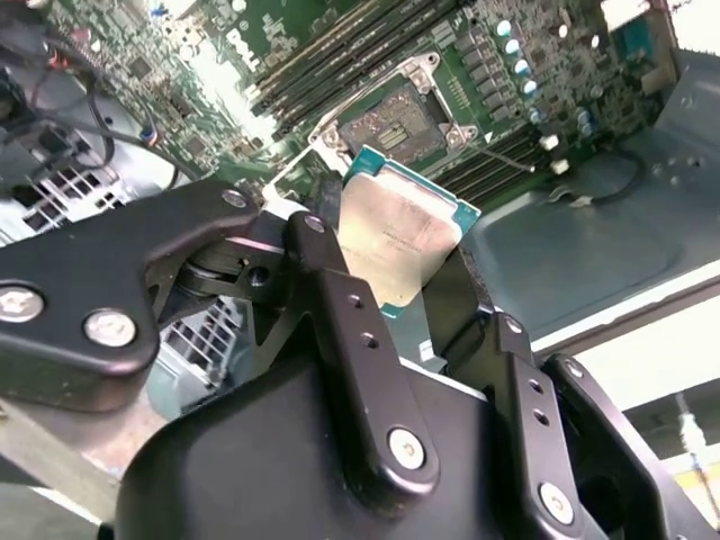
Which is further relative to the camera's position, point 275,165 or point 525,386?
point 275,165

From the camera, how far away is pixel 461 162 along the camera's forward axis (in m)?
0.320

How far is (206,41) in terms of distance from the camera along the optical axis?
0.282 m

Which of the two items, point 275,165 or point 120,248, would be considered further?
point 275,165

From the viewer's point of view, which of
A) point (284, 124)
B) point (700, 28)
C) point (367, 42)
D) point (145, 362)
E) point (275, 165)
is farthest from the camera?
point (275, 165)

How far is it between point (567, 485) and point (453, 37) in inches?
10.79

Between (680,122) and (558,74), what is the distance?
8.1 centimetres

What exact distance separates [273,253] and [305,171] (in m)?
0.236

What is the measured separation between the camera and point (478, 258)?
312mm

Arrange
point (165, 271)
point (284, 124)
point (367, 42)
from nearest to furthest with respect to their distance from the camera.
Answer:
point (165, 271), point (367, 42), point (284, 124)

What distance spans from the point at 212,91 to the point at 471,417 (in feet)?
0.937

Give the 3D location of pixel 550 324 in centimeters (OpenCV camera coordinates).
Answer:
(9.9, 2.9, 22.9)

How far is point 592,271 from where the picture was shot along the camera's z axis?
0.240m

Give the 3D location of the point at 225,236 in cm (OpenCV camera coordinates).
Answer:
(-2.9, -0.7, 9.6)

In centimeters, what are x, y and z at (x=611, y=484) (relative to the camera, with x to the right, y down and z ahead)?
(5.2, 4.4, 9.0)

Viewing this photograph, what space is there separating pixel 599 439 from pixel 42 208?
0.327m

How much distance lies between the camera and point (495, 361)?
104mm

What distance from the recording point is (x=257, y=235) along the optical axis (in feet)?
0.342

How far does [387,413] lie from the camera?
0.065 metres

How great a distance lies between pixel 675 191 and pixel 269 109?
24.8 centimetres

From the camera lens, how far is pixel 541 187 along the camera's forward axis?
0.327 m

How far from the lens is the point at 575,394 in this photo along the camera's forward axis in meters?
0.105
